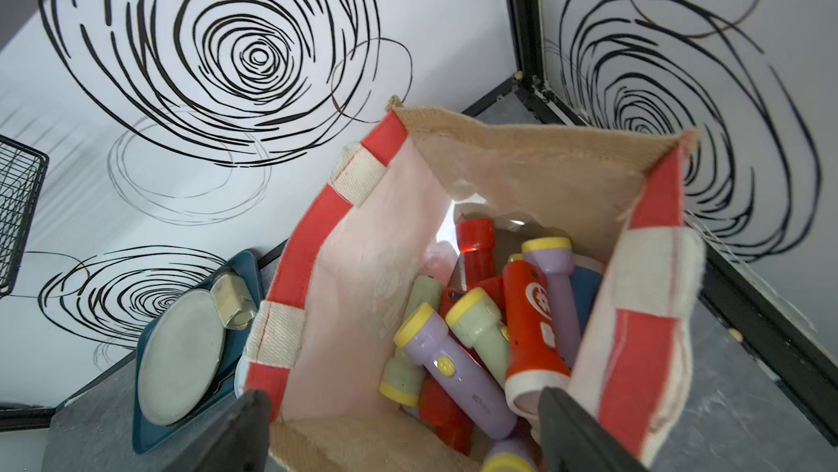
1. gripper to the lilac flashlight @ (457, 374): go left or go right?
For the lilac flashlight @ (457, 374), it's right.
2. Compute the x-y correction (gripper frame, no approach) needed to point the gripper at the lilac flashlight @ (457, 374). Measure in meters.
The in-plane displacement from the gripper axis to the lilac flashlight @ (457, 374) amounts to 0.04 m to the right and 0.15 m down.
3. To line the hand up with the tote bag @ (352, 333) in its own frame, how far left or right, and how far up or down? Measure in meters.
To line the gripper up with the tote bag @ (352, 333) in its own frame, it should move 0.05 m to the left and 0.13 m down.
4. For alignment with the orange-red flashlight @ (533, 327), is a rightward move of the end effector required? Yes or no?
yes
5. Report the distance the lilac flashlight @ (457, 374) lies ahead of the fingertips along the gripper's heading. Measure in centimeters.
Approx. 13 cm.
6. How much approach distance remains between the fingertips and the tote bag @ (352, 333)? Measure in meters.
0.16 m along the approach axis.
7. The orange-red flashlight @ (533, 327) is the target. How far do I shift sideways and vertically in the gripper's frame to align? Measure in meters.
The gripper should go 0.10 m to the right and 0.09 m down.
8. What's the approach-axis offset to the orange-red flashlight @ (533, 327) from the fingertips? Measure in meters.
It's 0.13 m.
